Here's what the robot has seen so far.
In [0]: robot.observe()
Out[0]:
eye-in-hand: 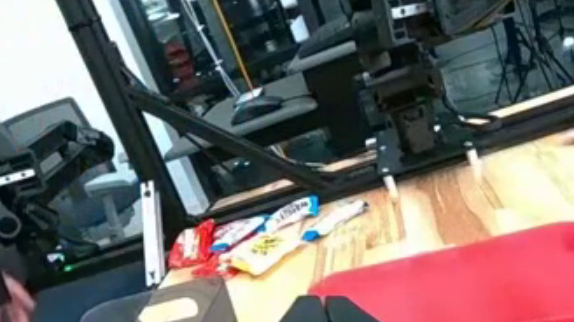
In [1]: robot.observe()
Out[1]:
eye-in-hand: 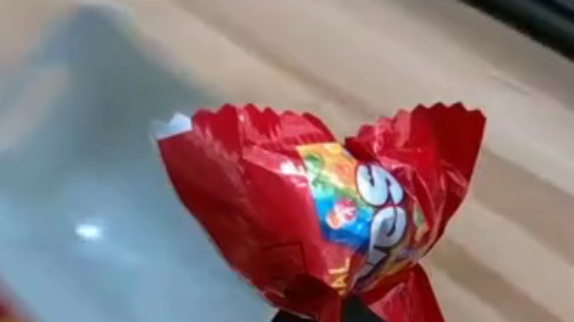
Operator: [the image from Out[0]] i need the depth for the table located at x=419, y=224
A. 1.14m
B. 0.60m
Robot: B
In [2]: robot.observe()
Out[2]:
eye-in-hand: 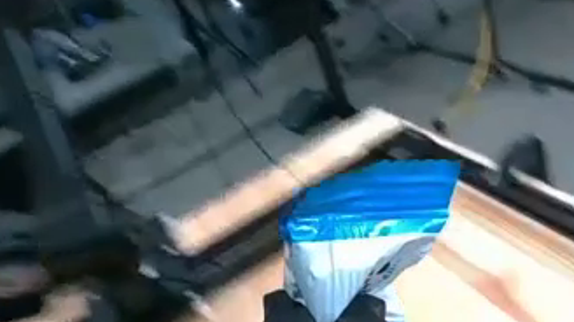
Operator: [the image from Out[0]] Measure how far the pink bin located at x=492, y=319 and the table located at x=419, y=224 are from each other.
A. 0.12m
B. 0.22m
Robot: B
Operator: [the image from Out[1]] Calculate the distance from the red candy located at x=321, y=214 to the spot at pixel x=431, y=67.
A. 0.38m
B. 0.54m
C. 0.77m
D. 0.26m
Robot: D
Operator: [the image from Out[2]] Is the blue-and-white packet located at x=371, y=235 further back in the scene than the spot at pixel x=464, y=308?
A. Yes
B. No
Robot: B
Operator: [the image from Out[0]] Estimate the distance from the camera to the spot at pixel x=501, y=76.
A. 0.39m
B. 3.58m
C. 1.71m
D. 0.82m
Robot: B
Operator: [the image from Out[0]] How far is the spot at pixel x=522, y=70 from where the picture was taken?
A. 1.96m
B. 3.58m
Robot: B
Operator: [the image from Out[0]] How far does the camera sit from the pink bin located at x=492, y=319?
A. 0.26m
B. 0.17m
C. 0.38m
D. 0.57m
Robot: C
